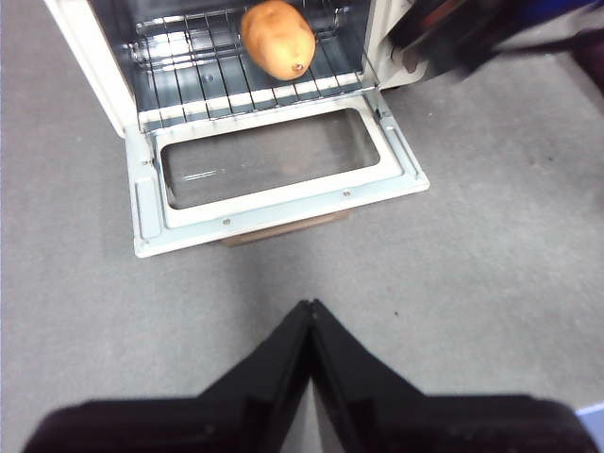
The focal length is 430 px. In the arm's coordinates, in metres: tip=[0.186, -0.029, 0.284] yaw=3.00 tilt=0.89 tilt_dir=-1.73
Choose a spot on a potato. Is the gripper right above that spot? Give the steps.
Potato: pixel (278, 40)
Going straight down, the gripper lands at: (308, 431)
Offset right in the picture ≈ -0.027 m
Offset up in the picture ≈ 0.324 m
Picture right, in the arm's axes = (cos(yaw), sin(yaw)) = (cos(3.00), sin(3.00)) = (-0.990, 0.141)
Picture up, in the arm's axes = (-sin(yaw), cos(yaw)) = (-0.141, -0.990)
Move = offset right * picture right + offset up * picture up = -0.027 * (-0.990, 0.141) + 0.324 * (-0.141, -0.990) = (-0.019, -0.325) m
New position = tip + move = (0.186, -0.029) + (-0.019, -0.325) = (0.167, -0.354) m
Length of the move = sqrt((-0.019)^2 + (-0.325)^2) = 0.326 m
Lined up (within 0.02 m)? 0.326 >= 0.02, so no
